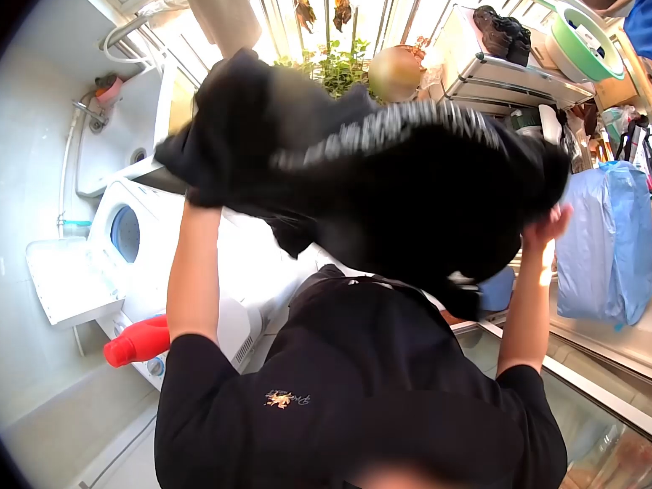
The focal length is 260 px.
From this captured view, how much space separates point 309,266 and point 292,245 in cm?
87.6

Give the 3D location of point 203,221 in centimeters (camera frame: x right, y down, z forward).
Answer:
(-17.5, -3.3, 34.0)

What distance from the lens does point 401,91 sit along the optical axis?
107.7 cm

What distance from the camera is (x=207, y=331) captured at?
14.29 inches

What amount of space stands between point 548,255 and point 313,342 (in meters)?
0.415

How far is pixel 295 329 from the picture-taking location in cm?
37.3

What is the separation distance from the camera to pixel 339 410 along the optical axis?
199 millimetres

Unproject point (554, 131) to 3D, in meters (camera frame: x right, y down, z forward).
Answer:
(0.965, -0.503, 0.703)

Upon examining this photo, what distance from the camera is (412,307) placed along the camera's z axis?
1.327ft

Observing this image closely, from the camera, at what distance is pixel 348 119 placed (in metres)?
0.251

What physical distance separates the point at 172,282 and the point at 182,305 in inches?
1.50

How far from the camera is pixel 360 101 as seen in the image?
253 mm

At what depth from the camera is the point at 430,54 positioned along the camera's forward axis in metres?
0.860

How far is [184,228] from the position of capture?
340 mm

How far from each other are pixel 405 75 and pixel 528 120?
634 mm

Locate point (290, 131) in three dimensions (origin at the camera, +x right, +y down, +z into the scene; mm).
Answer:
(-38, -115, 246)
